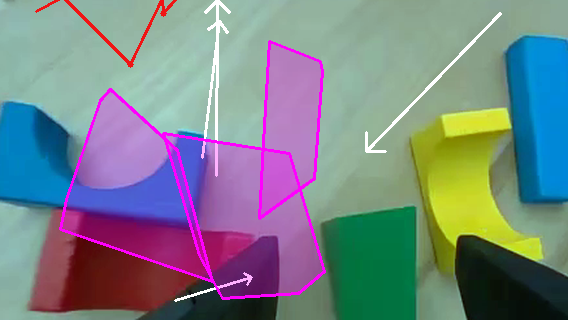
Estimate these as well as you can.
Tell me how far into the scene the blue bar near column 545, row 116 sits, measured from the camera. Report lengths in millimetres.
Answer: 177
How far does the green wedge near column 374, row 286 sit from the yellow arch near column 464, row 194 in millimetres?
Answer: 56
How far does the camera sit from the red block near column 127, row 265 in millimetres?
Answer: 142
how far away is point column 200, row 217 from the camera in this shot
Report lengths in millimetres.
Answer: 162
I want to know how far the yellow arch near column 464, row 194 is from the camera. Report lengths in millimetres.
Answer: 170
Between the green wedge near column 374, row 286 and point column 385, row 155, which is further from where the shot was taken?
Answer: point column 385, row 155
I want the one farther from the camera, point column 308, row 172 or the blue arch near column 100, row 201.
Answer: point column 308, row 172
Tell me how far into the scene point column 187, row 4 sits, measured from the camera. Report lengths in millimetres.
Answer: 179
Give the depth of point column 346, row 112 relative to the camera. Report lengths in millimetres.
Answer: 180
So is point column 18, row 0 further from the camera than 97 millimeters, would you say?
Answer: Yes.
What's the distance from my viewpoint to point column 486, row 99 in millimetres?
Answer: 191
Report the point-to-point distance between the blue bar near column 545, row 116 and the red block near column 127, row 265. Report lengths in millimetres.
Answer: 179
